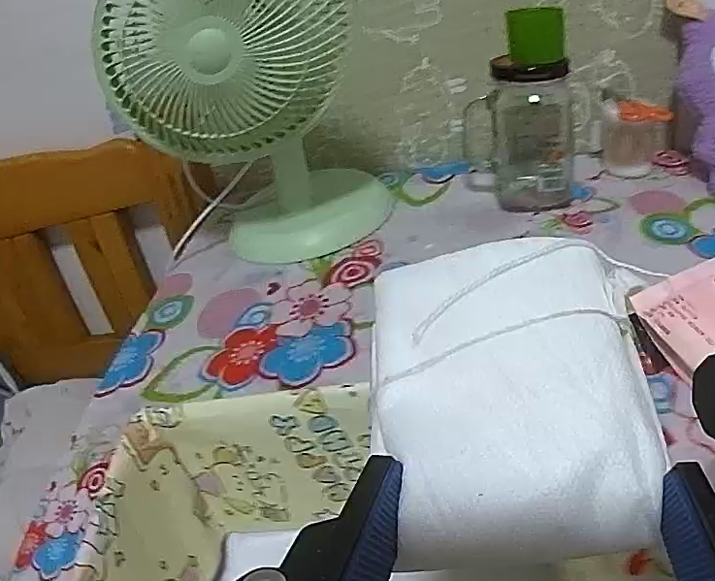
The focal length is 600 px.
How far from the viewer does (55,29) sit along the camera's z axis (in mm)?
626

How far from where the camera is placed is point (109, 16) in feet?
1.335

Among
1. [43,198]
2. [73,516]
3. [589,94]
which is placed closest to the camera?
[73,516]

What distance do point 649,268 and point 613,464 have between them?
368 mm

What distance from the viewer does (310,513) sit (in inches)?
10.88

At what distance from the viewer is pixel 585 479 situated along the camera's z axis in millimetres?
107

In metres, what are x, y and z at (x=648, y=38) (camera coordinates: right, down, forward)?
(0.298, -0.282, 0.551)

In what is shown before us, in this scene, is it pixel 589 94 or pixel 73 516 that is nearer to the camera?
pixel 73 516

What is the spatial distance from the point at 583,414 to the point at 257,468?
0.185m

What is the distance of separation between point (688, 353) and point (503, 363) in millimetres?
43

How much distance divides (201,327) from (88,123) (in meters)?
0.379

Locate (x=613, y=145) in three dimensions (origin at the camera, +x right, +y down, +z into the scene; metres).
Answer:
(0.255, -0.152, 0.558)

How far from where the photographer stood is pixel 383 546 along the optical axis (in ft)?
0.331

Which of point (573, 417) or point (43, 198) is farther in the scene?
point (43, 198)

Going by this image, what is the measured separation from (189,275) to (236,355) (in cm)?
15.8

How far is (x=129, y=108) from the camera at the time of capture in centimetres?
45.6

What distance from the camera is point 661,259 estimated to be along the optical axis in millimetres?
431

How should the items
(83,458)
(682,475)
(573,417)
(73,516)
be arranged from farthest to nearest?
(83,458), (73,516), (573,417), (682,475)

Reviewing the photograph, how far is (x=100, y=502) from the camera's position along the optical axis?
21.9 centimetres

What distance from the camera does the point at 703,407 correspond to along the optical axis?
0.110 meters

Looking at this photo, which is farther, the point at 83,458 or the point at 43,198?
the point at 43,198

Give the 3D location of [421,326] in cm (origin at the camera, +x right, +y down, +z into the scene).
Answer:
(1.6, 0.9, 14.6)

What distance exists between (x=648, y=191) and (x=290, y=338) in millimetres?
367
